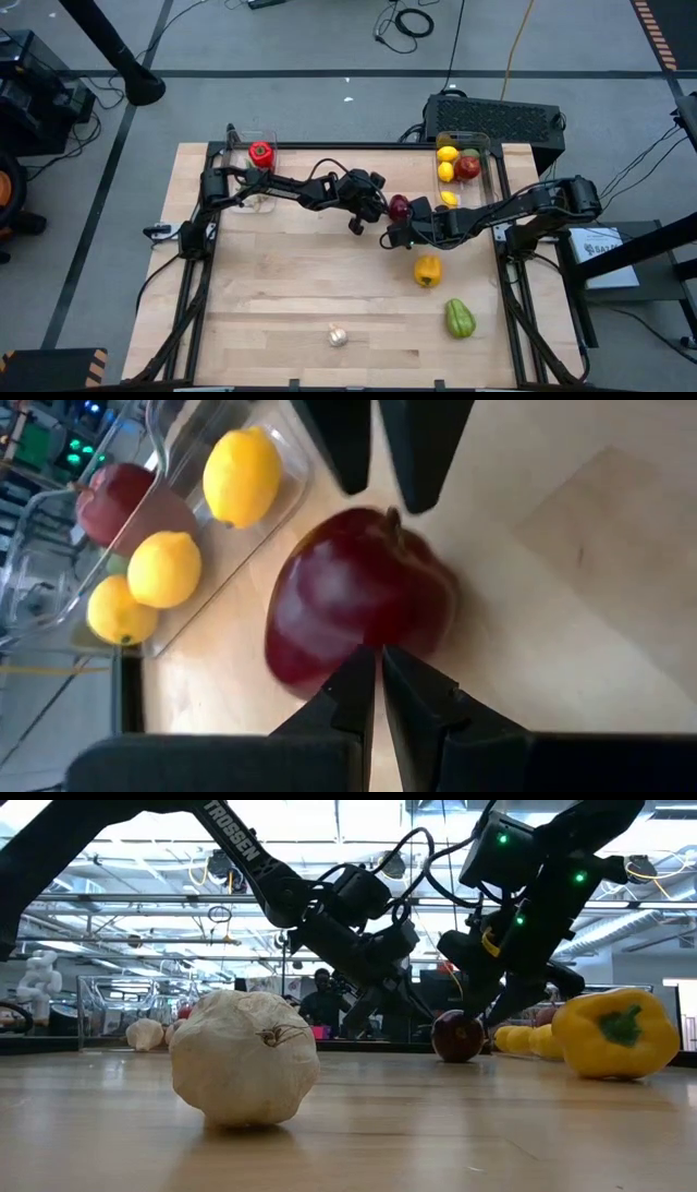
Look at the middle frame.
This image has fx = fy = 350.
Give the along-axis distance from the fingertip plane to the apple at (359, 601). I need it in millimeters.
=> 12 mm
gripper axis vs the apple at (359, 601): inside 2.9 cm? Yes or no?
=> Yes
